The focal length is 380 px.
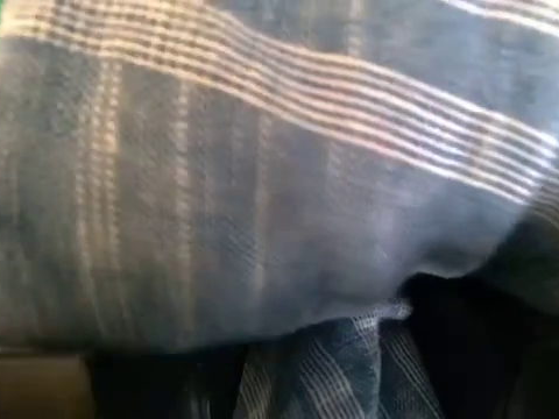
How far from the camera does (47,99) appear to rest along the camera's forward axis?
65 millimetres

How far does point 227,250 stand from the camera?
7.1cm

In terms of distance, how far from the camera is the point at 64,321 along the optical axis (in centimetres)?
7.1

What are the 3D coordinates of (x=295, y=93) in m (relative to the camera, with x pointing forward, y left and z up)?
(0.067, -0.003, 0.020)

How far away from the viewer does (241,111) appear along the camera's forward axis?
67 millimetres

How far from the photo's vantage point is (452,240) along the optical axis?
7.4 cm

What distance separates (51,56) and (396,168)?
6.2 centimetres

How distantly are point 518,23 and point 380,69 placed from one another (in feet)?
0.085

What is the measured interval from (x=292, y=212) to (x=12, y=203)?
0.159 feet

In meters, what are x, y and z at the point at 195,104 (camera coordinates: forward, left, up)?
(0.066, 0.015, 0.018)

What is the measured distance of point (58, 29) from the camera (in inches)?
2.53

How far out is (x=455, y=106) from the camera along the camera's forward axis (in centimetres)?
6.7

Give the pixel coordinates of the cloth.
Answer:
[323,361]

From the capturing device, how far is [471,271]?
0.079 meters
